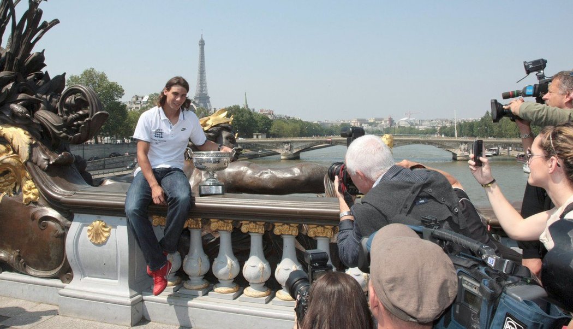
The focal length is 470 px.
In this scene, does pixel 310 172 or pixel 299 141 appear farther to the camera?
pixel 299 141

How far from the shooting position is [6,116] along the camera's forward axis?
386 centimetres

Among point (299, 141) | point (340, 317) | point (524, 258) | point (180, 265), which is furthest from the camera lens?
point (299, 141)

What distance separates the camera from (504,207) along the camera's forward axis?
2258mm

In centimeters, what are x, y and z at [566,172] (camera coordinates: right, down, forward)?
(107, 3, 180)

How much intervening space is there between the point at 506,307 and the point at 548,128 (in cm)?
101

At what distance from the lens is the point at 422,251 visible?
129 cm

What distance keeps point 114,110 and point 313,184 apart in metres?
55.1

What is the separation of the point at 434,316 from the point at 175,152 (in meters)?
2.54

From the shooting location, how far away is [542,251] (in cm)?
210

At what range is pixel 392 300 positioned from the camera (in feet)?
4.22

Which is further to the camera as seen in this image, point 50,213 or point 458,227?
point 50,213

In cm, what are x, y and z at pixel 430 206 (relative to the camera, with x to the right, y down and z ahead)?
(62, 18, 204)

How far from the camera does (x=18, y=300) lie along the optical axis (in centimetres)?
379

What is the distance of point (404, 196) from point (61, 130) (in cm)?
308

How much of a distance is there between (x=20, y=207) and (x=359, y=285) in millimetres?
3257

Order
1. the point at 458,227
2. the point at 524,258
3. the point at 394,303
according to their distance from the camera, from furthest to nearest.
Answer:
the point at 524,258 > the point at 458,227 > the point at 394,303

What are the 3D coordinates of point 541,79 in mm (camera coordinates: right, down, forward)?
(1614, -537, 2986)

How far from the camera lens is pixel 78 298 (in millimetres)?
3414

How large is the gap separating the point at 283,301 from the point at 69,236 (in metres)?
1.67

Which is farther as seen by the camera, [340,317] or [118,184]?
[118,184]

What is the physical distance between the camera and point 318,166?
4.08 m

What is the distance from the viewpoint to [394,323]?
1335 mm
